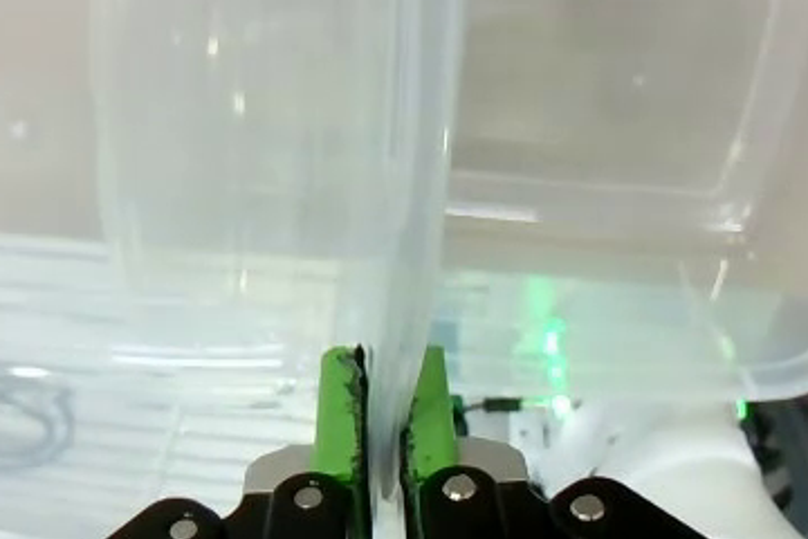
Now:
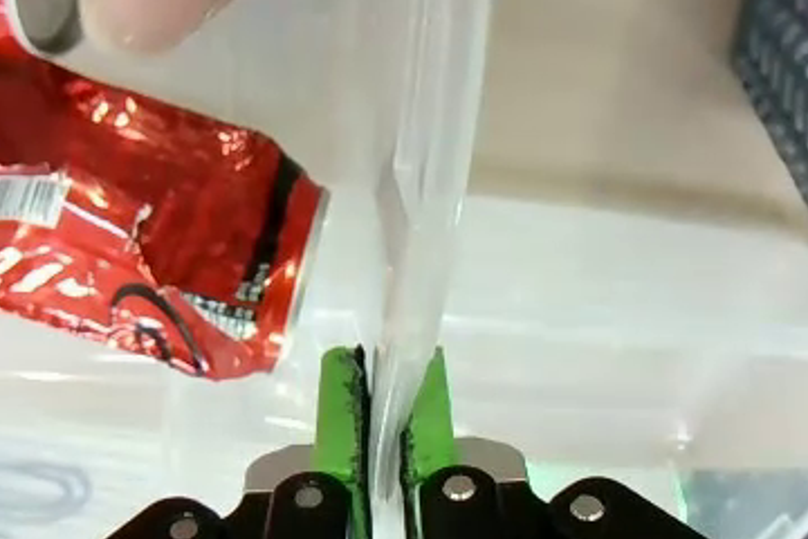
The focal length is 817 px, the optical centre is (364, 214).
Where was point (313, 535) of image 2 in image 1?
on the gripper
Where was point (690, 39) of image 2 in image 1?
out of view
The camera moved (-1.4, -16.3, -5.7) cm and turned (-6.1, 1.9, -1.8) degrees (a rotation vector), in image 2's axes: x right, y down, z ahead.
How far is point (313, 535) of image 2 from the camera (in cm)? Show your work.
Match in image 1: it moves with the camera, so can't triangulate
Depth by eye ≈ 10.0 cm
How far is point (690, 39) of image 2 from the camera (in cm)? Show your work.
Match in image 1: out of view, so can't triangulate
Depth by eye ≈ 30.9 cm
